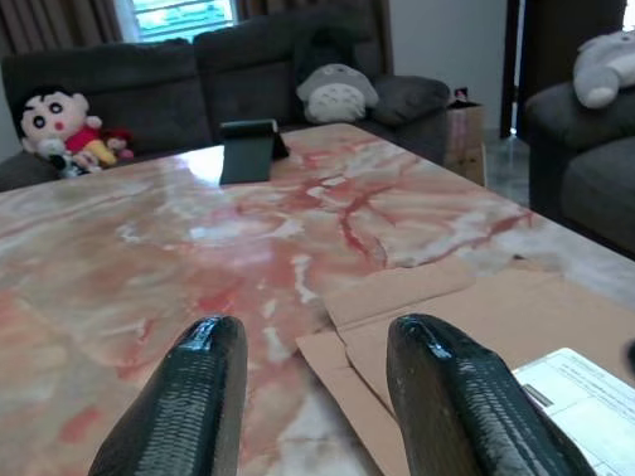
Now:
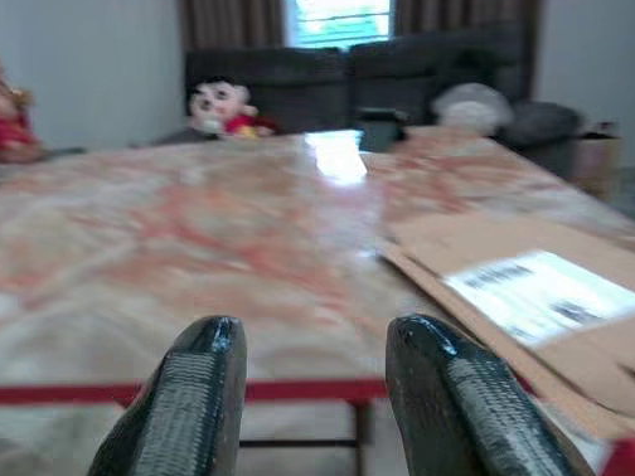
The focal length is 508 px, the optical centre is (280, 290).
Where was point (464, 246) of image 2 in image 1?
hidden
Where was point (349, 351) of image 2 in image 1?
out of view
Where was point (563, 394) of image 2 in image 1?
out of view
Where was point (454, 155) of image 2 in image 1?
[354, 175]
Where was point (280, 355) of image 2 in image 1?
out of view
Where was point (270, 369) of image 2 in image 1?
out of view
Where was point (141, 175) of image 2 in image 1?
out of view
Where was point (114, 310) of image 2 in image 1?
out of view
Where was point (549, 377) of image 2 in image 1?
out of view
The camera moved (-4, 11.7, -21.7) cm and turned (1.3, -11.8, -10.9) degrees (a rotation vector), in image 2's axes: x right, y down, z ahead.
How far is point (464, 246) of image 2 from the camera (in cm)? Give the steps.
Match in image 1: hidden, so can't triangulate
Depth by eye ~ 44.4 cm
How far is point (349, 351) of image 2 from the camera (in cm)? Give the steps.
Match in image 1: out of view, so can't triangulate
Depth by eye ~ 32.6 cm
